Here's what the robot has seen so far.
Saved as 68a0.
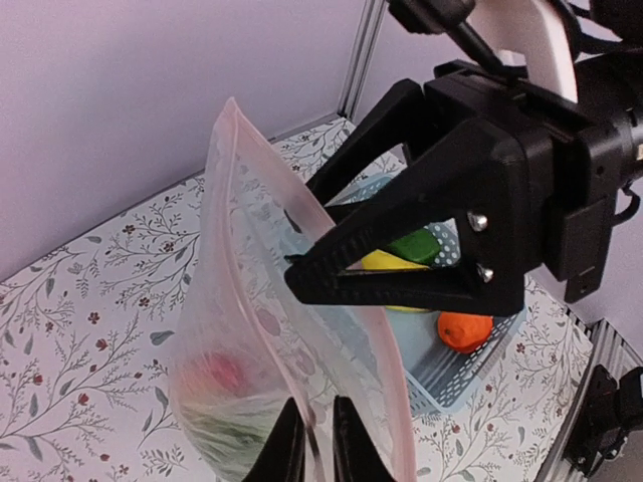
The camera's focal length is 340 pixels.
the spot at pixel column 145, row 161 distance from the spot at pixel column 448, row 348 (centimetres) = 52.3
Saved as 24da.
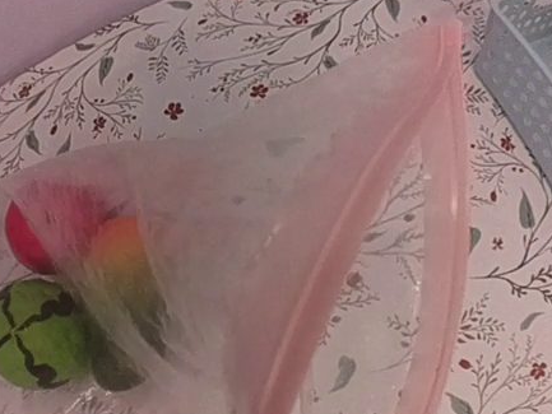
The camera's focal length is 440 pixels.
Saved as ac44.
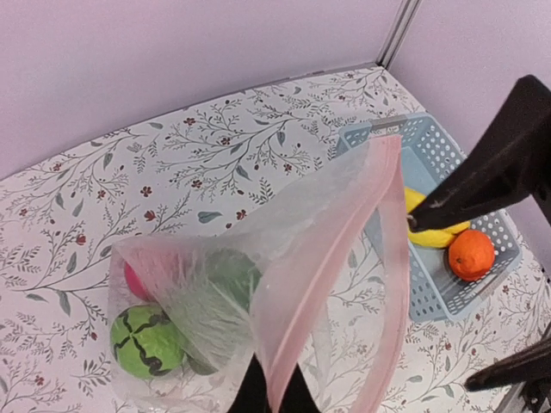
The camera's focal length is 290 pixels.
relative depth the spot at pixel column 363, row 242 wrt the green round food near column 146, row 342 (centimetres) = 16.8
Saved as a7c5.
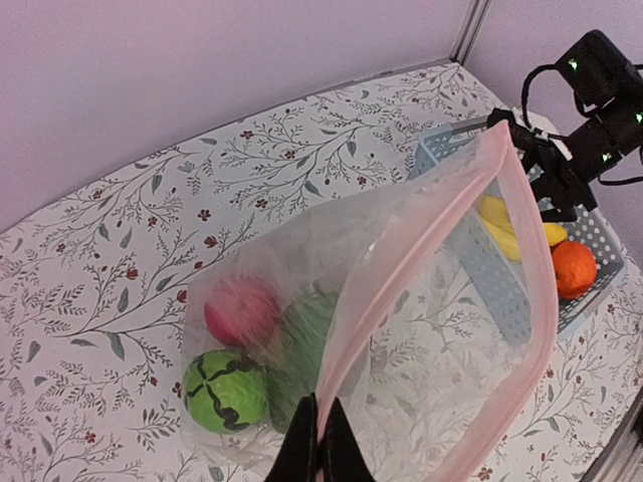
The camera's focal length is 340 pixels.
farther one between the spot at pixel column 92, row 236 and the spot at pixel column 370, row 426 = spot at pixel column 92, row 236
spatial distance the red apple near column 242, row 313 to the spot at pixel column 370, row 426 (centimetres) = 17.5
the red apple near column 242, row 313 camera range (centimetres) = 30.2
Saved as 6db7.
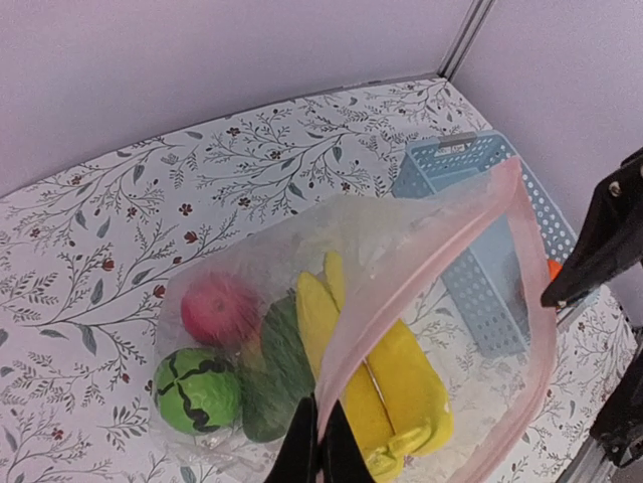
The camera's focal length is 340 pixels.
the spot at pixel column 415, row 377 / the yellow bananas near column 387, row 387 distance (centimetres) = 1.5
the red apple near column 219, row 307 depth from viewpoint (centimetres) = 30.3
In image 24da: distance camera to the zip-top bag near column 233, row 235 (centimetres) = 32.5
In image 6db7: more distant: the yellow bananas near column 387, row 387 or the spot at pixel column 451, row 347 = spot at pixel column 451, row 347
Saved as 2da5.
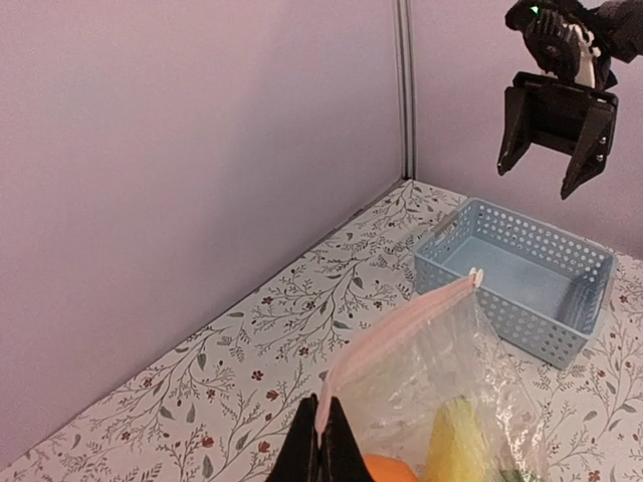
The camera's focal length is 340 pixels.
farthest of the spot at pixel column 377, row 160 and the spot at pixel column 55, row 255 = spot at pixel column 377, row 160
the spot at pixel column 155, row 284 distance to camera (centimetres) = 45.3
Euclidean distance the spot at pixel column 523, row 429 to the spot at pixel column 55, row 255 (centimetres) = 59.6
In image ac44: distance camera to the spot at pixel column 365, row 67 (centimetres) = 65.5
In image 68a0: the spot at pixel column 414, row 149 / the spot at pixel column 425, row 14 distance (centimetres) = 5.6
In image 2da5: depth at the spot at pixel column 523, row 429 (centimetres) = 31.1
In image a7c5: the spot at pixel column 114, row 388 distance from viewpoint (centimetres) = 30.6
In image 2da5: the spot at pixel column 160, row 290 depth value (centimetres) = 46.4
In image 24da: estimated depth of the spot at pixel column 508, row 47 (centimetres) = 28.2
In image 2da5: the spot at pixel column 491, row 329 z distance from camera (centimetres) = 43.0
